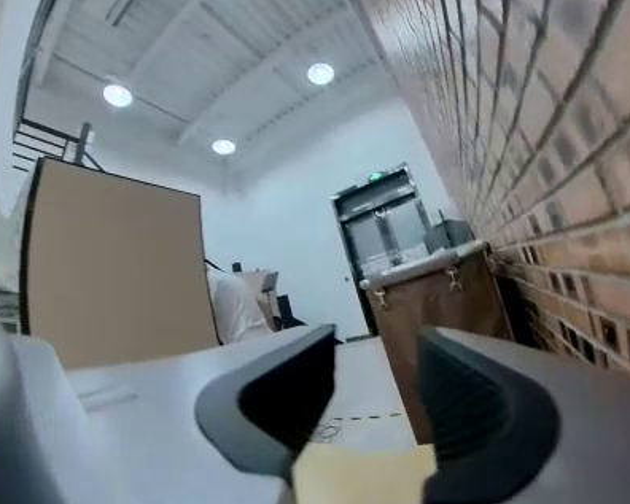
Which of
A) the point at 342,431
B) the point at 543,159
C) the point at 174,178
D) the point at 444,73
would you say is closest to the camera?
the point at 543,159

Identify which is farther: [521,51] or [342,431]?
[342,431]

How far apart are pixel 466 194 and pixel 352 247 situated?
12.420 ft

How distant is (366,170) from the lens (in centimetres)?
471.5

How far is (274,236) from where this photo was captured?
597.0cm

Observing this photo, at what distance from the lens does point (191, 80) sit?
4.189 metres

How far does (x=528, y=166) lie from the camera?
0.857 feet

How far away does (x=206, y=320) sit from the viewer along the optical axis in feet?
4.310

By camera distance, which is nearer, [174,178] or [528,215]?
[528,215]

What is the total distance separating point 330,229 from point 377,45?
3905 mm

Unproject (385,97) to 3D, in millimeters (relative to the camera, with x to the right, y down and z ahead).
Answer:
(1415, -3392, 4432)

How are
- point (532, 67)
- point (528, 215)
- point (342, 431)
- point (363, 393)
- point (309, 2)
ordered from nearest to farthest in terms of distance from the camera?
point (532, 67) → point (528, 215) → point (342, 431) → point (363, 393) → point (309, 2)

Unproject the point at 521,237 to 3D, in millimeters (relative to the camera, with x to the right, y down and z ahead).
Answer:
(495, -17, 447)

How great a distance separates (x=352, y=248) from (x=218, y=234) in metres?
3.329

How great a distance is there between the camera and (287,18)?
3.278 metres

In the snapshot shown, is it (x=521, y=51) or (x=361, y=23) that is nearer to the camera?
(x=521, y=51)

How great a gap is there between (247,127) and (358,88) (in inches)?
121.44

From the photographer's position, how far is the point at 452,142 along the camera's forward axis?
0.899 m

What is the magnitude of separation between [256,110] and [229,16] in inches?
95.12

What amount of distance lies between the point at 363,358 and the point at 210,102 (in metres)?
5.989

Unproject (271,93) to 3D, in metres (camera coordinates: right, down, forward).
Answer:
(-1.202, -3.609, 4.985)

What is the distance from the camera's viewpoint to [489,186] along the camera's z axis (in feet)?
1.905

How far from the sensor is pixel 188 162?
5707 mm
